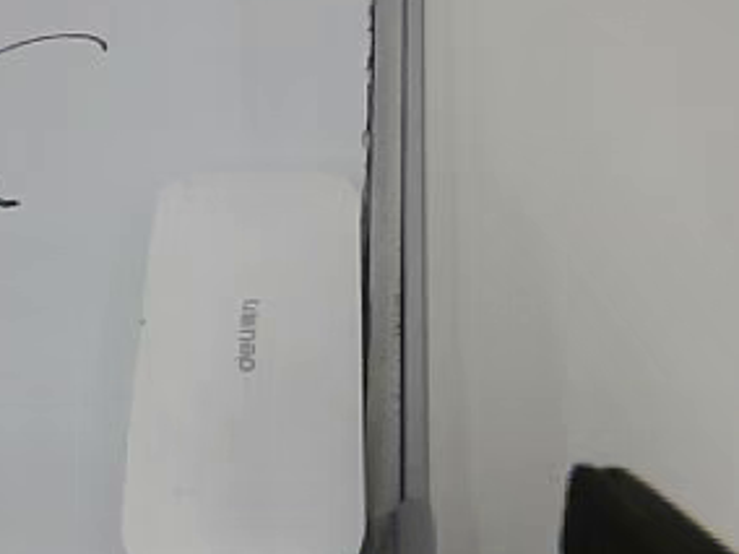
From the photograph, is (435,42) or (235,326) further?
(435,42)

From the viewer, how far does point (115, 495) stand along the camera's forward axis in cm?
34.7

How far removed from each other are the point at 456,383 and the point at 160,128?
0.440 ft

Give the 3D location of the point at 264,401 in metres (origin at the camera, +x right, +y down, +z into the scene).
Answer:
(-0.028, 0.033, 0.336)

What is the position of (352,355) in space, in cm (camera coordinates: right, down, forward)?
(-0.5, 2.1, 34.4)

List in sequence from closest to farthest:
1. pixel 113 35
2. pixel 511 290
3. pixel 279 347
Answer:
pixel 279 347, pixel 511 290, pixel 113 35

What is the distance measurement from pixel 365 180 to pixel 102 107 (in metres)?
0.095

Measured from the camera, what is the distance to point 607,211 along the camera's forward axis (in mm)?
414

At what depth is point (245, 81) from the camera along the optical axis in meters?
0.436

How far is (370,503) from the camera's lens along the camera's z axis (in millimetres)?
343

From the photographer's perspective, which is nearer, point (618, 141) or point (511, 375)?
point (511, 375)

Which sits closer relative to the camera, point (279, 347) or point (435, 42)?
point (279, 347)

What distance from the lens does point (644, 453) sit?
1.198ft

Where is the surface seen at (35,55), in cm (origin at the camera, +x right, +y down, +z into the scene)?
(-11.9, -7.9, 44.6)

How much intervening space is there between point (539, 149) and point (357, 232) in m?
0.087

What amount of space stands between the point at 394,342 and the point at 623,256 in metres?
0.080

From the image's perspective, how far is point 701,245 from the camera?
0.407 m

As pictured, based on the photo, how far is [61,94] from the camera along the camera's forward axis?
1.426 ft

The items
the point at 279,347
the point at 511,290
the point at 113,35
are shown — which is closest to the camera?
the point at 279,347

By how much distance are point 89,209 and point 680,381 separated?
18.8 centimetres

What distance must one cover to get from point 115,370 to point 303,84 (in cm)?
12.4

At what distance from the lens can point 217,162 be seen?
16.37 inches

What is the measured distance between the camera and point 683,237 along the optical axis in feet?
1.339
